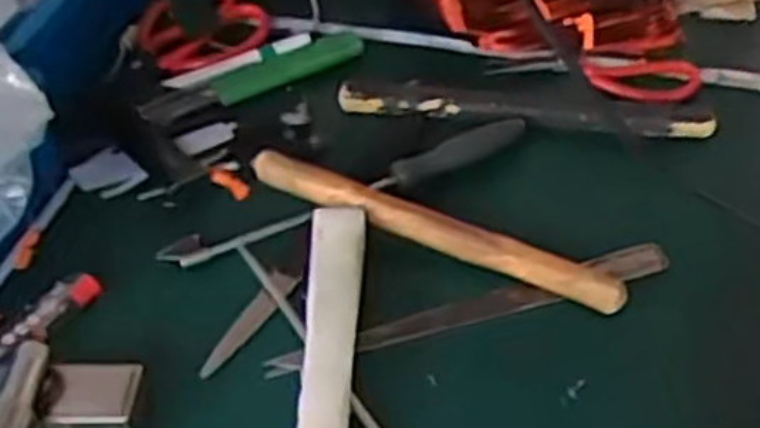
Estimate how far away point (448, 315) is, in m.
0.587
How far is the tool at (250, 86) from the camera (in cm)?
71.7
